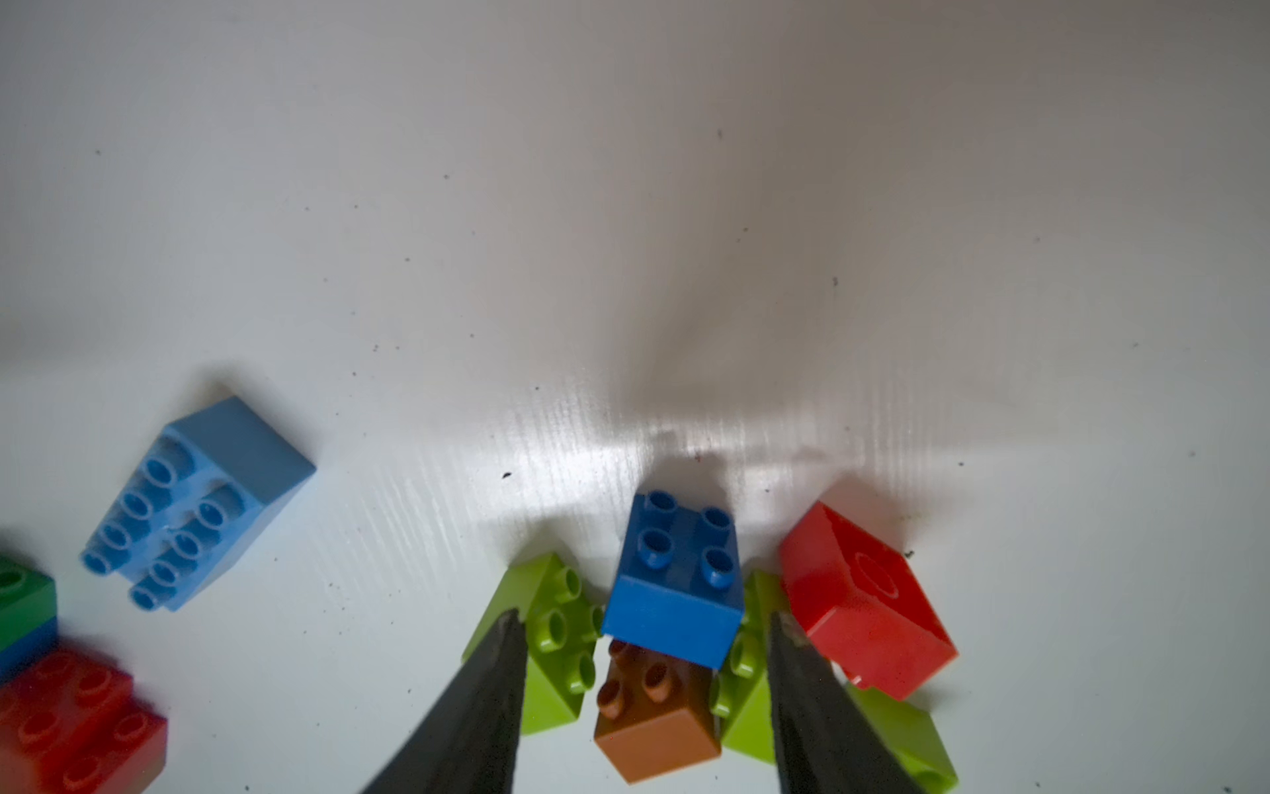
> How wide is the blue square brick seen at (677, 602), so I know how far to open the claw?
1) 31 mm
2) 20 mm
1
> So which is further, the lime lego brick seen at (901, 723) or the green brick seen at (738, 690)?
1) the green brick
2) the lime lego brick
2
